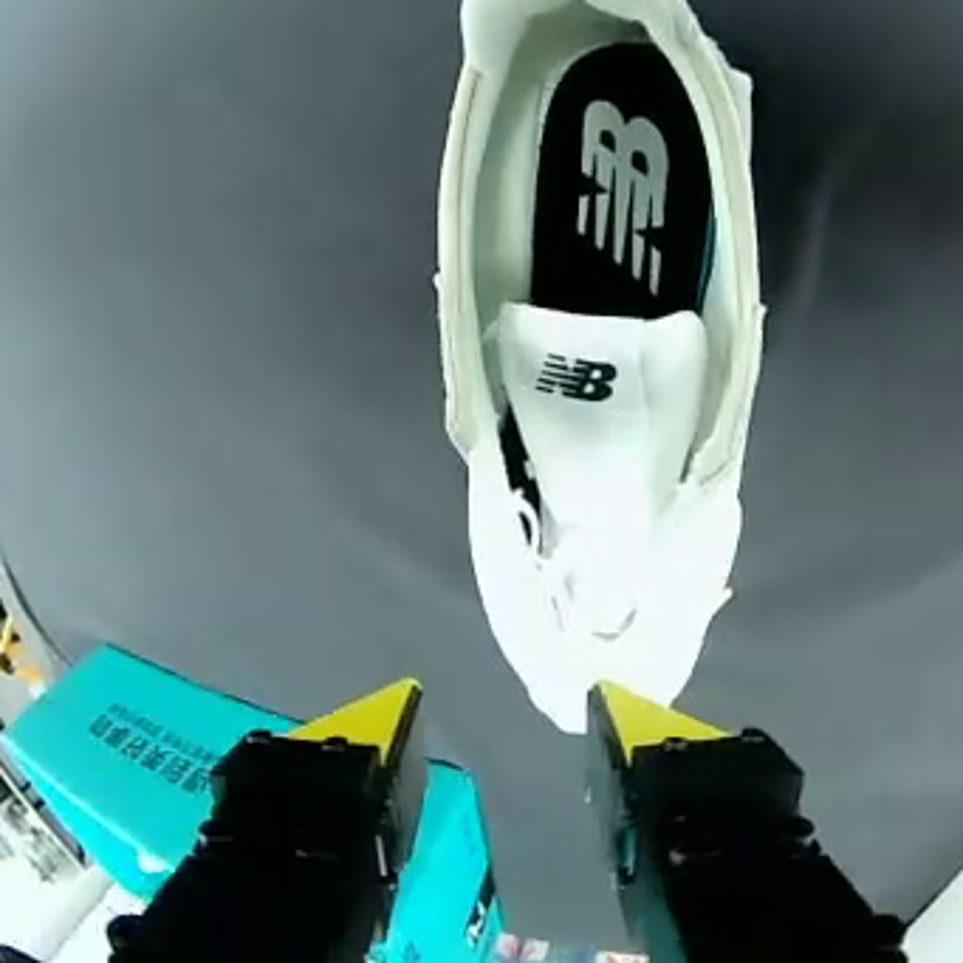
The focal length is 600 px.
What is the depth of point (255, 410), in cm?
29.6
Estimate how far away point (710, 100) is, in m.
0.119
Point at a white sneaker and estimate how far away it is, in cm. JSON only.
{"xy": [600, 244], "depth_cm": 17.7}
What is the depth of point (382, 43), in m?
0.206
